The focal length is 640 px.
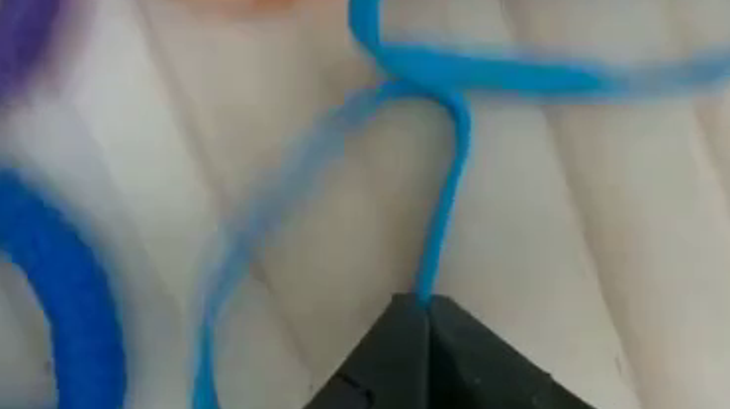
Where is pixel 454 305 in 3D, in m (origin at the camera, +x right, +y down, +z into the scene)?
(0.014, 0.016, 0.102)

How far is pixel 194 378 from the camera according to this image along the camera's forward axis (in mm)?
108

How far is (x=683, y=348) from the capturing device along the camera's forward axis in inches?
4.55

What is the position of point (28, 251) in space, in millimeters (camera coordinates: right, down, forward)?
(-51, 7, 97)

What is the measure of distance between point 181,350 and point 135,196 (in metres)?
0.027

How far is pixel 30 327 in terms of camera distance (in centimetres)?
10.4

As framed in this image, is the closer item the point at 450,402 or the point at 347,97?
the point at 450,402

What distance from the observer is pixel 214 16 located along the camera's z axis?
0.101m

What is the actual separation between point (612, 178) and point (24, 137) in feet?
0.318

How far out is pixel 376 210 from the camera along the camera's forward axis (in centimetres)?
10.8

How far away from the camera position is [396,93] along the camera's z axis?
4.14 inches

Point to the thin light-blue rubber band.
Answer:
(574,30)

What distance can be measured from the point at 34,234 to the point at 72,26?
3.2cm

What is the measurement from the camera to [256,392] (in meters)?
0.110

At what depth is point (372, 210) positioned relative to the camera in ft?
0.353

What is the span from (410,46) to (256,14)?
0.025m
